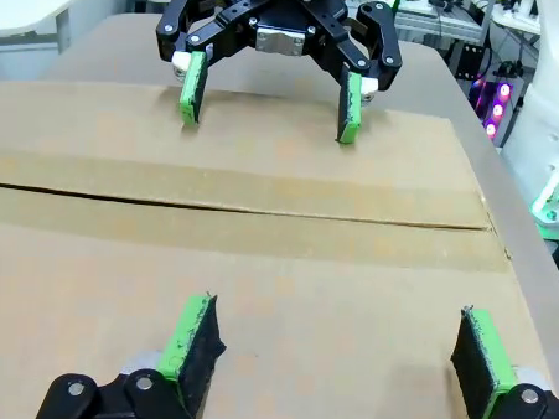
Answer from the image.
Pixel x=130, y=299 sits 16.2 cm from the camera.
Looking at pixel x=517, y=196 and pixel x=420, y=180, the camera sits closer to pixel x=420, y=180.
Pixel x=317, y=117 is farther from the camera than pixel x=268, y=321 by 11.5 cm.
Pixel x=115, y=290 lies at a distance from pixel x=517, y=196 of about 39.7 cm.
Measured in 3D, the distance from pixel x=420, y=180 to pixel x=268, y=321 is 12.3 cm.
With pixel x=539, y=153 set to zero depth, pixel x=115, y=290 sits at -39.3 cm.
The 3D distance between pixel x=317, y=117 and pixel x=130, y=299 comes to 16.6 cm.
